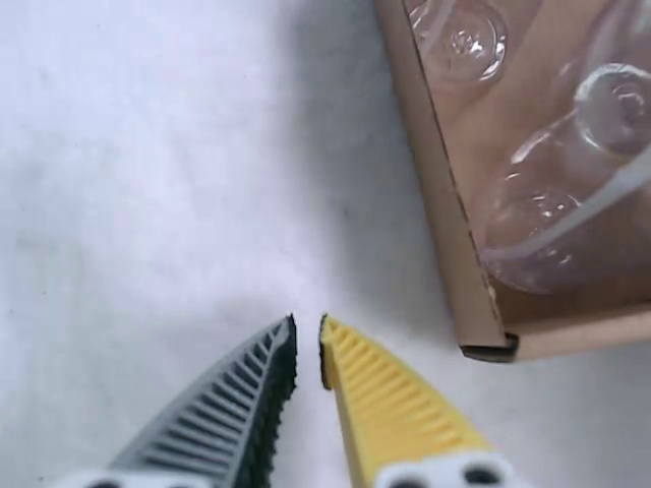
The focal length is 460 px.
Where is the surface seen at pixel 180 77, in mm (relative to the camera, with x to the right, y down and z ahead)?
(-58, -66, 183)

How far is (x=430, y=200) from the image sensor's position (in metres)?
0.154

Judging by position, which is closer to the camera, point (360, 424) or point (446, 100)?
point (360, 424)

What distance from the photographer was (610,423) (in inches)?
5.95

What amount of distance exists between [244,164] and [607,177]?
13.1cm

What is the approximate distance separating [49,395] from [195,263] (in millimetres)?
67

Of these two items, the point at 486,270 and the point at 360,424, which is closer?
the point at 360,424

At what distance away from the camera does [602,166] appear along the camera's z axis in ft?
0.538

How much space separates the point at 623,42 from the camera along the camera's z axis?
0.561 ft

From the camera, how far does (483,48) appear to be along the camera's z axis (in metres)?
0.173

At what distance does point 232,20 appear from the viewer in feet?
0.614

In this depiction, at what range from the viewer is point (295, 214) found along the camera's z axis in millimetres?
168

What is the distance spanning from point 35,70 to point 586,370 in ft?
0.775

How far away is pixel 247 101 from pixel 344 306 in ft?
0.288

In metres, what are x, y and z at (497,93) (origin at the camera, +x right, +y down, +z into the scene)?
(0.064, -0.057, 0.172)

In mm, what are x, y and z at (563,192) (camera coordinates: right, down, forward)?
(84, -19, 163)

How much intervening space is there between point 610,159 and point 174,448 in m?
0.166

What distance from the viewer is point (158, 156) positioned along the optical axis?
175 millimetres

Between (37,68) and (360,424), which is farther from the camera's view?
(37,68)

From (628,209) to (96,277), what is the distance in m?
0.190

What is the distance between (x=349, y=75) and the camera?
0.180 meters
